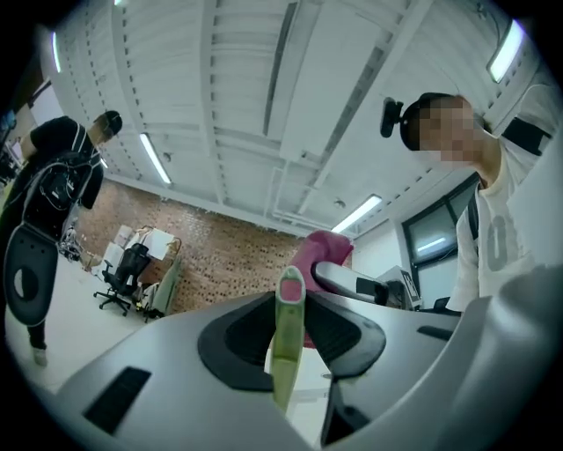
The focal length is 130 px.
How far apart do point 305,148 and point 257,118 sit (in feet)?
2.541

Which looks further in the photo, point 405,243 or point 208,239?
point 208,239

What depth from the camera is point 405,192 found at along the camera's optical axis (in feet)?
6.190

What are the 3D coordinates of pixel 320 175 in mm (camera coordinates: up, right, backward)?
(759, 505, -1885)

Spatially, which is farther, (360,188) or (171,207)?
(171,207)

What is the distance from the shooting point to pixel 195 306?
1.945 meters

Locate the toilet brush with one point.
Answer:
(286,344)

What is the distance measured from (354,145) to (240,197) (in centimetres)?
246.9

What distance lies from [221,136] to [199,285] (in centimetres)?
259.9

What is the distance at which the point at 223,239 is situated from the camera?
2.645 meters

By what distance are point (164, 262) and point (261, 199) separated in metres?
2.461

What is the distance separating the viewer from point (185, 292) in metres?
1.992

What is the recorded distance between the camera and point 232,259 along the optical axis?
251.6 cm

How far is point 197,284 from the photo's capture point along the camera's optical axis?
213.2 centimetres

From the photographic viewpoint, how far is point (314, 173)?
81.54 inches

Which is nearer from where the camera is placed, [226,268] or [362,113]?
[362,113]

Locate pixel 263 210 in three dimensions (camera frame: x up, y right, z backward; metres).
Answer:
(0.404, -0.559, -3.186)

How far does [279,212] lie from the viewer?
2733 millimetres
